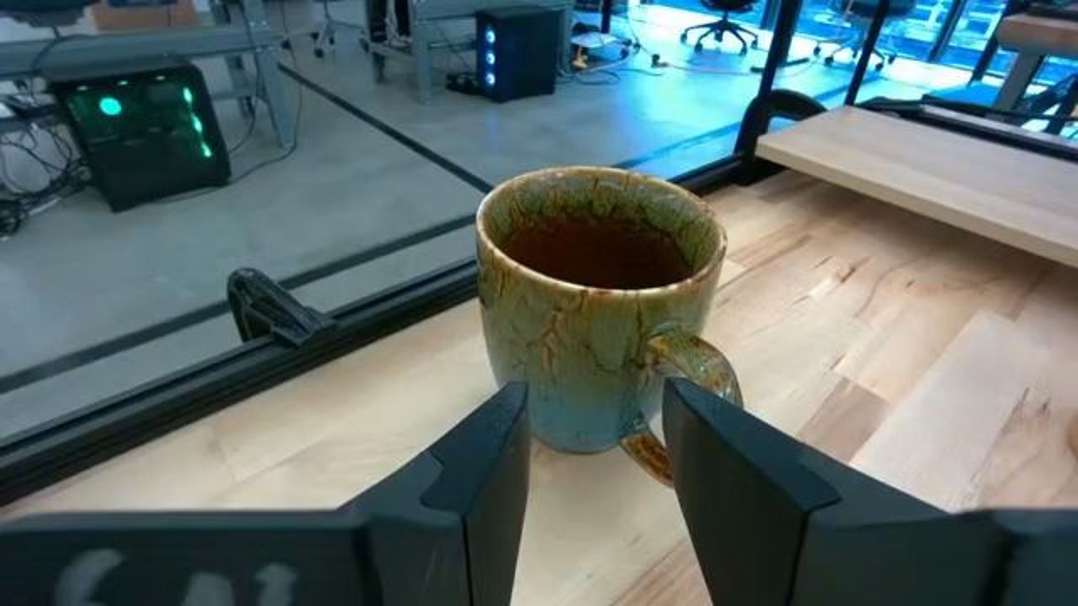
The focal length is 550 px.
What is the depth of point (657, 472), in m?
0.216
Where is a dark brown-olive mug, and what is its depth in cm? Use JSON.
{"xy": [600, 307], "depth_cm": 18.2}
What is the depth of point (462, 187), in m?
2.319
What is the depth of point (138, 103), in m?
1.949
